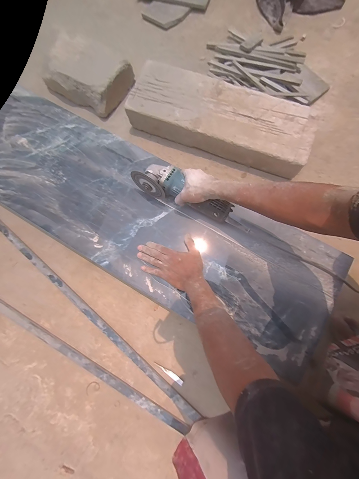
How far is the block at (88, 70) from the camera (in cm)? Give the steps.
Edges: (50, 51), (126, 95)
True size ~ 31.9 cm
Size in the image = sqrt((126 - 50)**2 + (95 - 51)**2) = 88 px
Focal length ~ 210 px
Distance from the camera = focal length * true size / size in the image = 210 * 31.9 / 88 = 76.1 cm
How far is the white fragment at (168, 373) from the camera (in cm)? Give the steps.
Edges: (156, 363), (183, 384)
True size ~ 9.9 cm
Size in the image = sqrt((183 - 156)**2 + (384 - 363)**2) = 34 px
Distance from the camera = focal length * true size / size in the image = 210 * 9.9 / 34 = 61.1 cm
